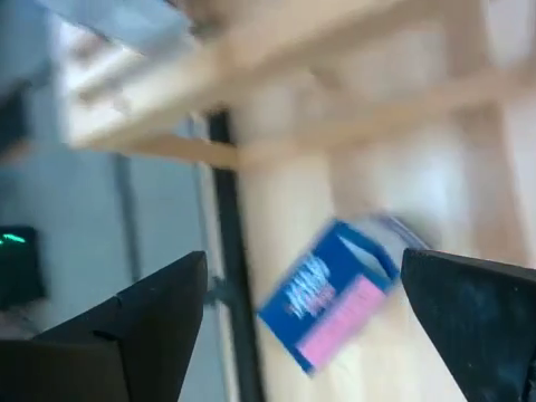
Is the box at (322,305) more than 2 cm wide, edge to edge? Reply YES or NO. YES
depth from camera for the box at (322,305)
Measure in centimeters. 17.4 cm
